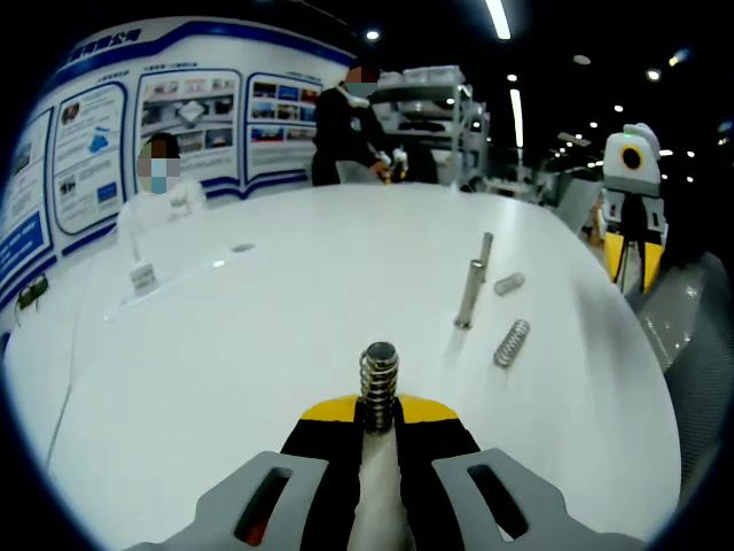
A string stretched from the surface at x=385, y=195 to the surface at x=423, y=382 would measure 85 centimeters.
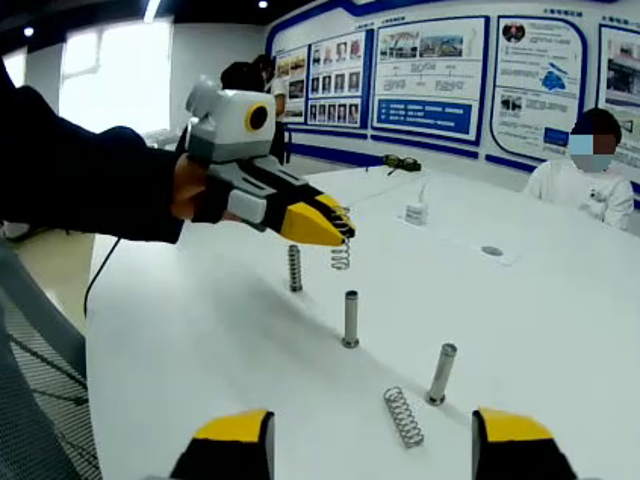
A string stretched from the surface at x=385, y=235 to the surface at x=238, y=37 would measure 485 centimeters.
